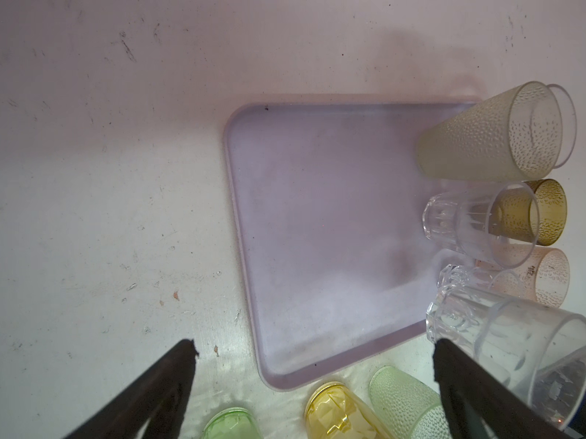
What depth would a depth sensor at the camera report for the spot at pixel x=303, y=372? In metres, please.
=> 0.269 m.
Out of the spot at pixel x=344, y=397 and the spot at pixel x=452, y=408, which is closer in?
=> The spot at pixel x=452, y=408.
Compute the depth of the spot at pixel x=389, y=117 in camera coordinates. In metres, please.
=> 0.282 m.
